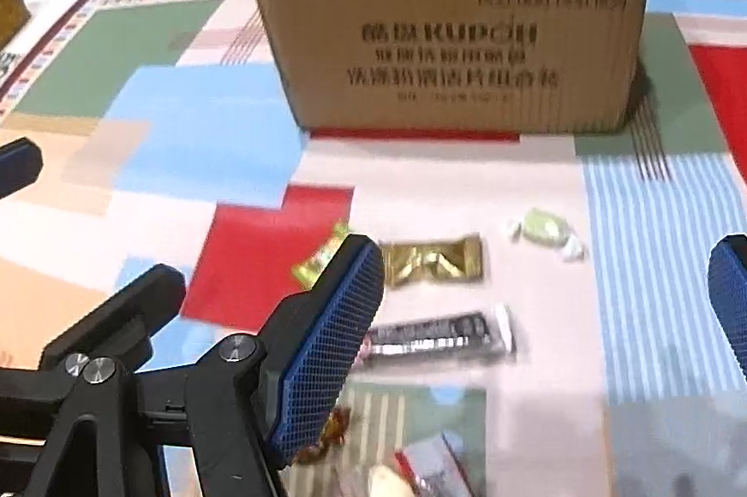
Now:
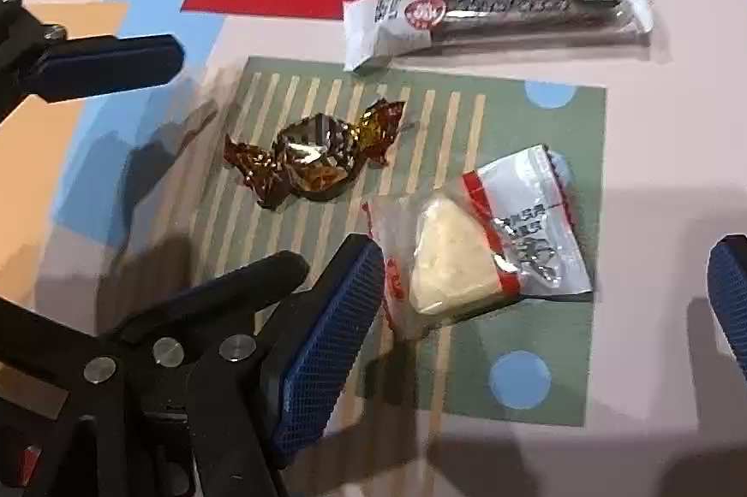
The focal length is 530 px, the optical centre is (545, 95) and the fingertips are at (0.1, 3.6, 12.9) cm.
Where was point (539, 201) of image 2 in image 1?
[442, 468]
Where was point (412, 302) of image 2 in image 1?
out of view
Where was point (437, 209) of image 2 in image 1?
[379, 473]
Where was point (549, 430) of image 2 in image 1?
out of view
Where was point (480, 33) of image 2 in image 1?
[396, 357]
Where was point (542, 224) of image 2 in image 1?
[445, 482]
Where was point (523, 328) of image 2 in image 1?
out of view
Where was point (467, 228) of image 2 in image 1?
[399, 485]
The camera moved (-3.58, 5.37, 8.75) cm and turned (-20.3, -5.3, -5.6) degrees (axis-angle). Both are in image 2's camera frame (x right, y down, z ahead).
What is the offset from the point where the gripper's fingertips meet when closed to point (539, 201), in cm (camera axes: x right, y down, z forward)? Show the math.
Match in image 1: (442, 468)
Lens distortion: too large to triangulate
Estimated depth ~ 14.4 cm
Right of the camera = (x - centre x) * depth / focal length = (539 - 545) * 14.4 / 530 = -0.2 cm
Down from the camera = (y - centre y) * depth / focal length = (201 - 95) * 14.4 / 530 = 2.9 cm
Offset = (right, down, depth) - fingertips = (-0.2, 2.9, 14.4) - (0.1, 3.6, 12.9) = (-0.3, -0.7, 1.5) cm
Between the fingers? no
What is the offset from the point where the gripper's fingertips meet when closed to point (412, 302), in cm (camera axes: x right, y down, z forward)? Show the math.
Match in image 1: out of view, so can't triangulate
Estimated depth ~ 13.3 cm
Right of the camera ~ -3.6 cm
Down from the camera ~ 5.6 cm
Offset = (right, down, depth) - fingertips = (-3.6, 5.6, 13.3) - (0.1, 3.6, 12.9) = (-3.7, 2.0, 0.4) cm
Between the fingers? no
